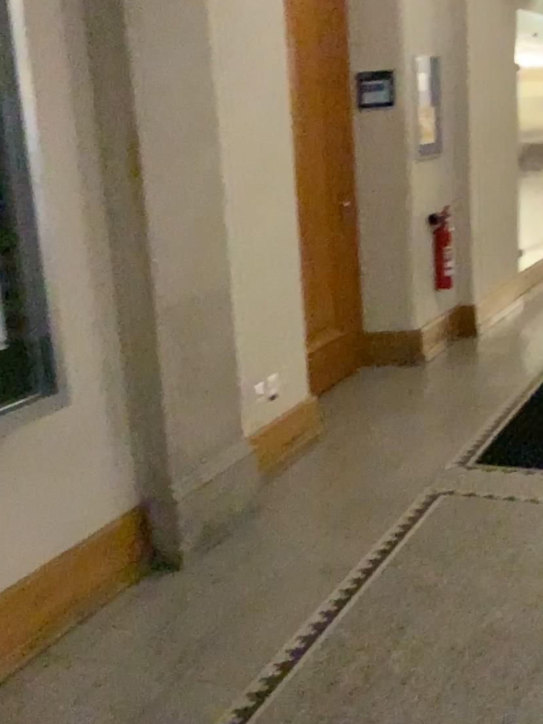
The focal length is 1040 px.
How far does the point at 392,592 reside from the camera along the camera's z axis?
329cm

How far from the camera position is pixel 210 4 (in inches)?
155

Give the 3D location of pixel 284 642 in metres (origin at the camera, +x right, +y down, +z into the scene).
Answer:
(0.04, 0.81, 3.00)

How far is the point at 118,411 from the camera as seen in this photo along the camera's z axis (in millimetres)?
3487

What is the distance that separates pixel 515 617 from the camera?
3.06 meters

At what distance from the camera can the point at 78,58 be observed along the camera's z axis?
3.23m

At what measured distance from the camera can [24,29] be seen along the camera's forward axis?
2781mm

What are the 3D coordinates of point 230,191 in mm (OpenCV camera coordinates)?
(-163, -684, 4152)

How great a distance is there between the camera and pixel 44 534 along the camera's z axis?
3.18 meters

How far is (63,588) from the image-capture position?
322 cm

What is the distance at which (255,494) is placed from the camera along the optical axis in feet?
14.0

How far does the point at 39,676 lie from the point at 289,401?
1.99 m

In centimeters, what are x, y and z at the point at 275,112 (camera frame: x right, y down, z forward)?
(1, -105, 437)
